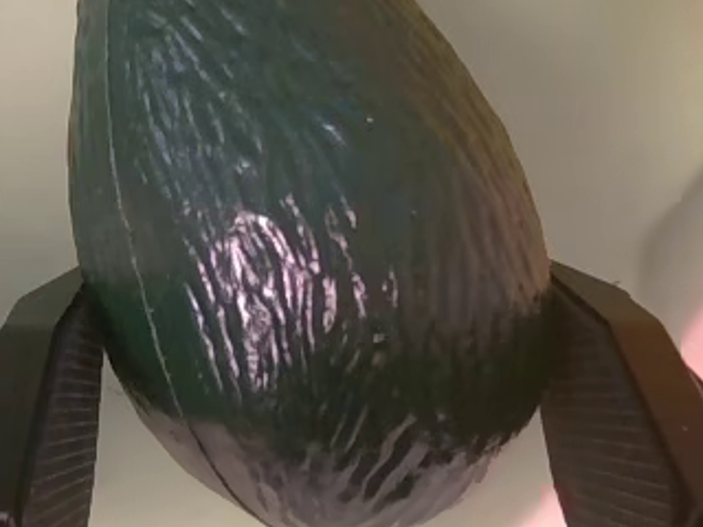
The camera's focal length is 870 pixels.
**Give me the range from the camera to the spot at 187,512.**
roughly 16.3 centimeters

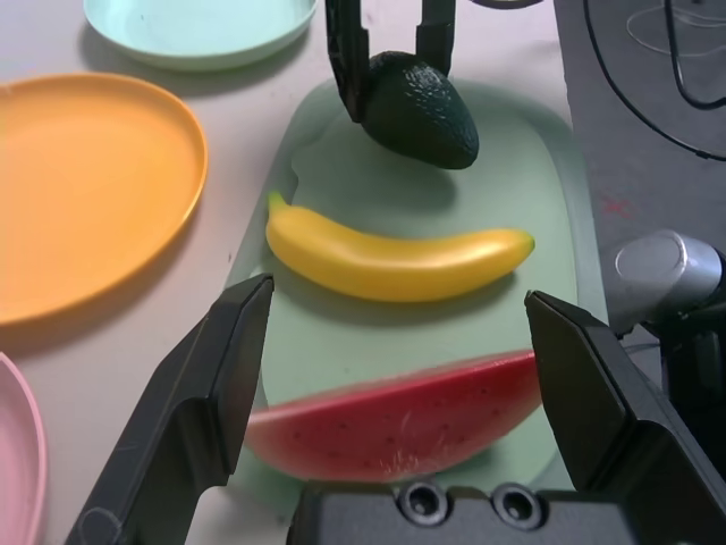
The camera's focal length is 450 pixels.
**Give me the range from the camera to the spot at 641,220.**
roughly 132.3 centimeters

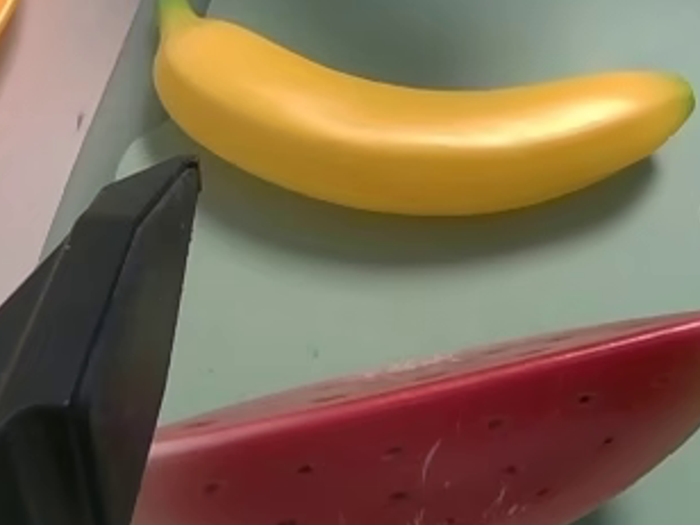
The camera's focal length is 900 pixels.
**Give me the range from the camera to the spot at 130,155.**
roughly 24.5 centimeters

